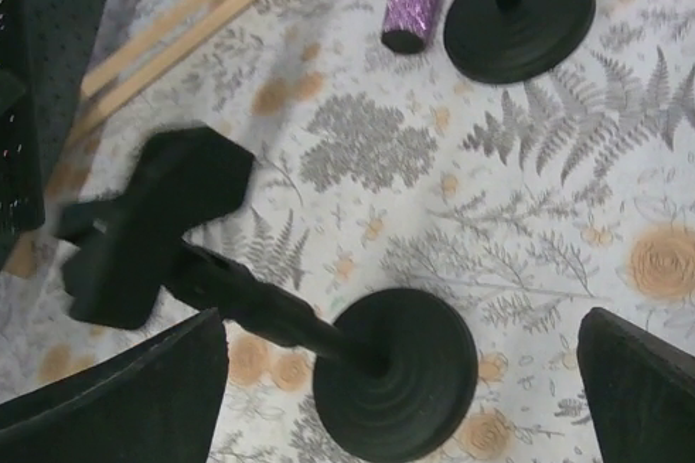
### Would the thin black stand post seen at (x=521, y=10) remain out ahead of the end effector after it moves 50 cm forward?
nope

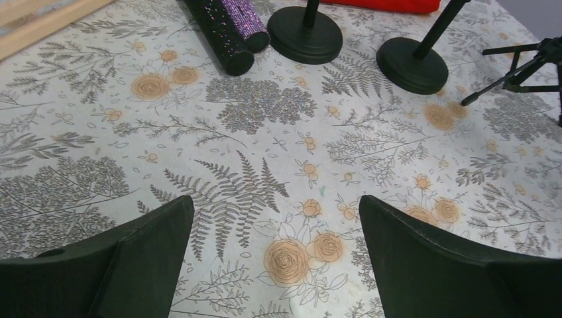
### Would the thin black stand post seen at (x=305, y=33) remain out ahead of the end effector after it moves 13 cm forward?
yep

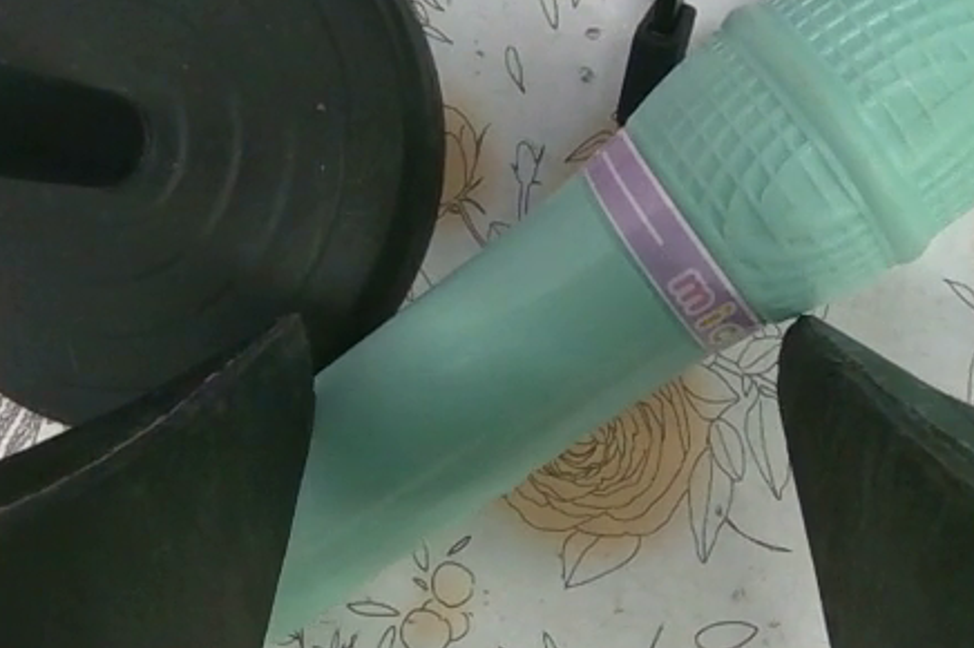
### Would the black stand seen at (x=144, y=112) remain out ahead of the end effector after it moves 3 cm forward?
yep

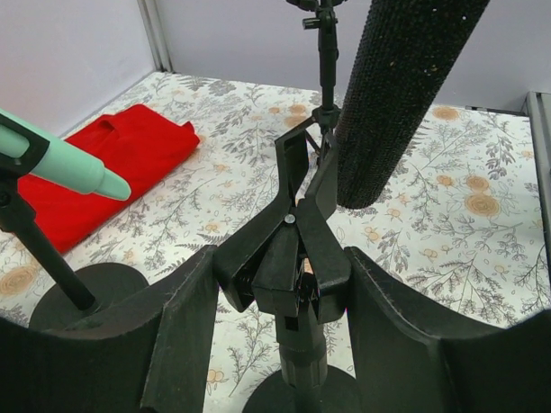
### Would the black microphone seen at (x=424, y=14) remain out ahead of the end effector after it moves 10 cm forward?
nope

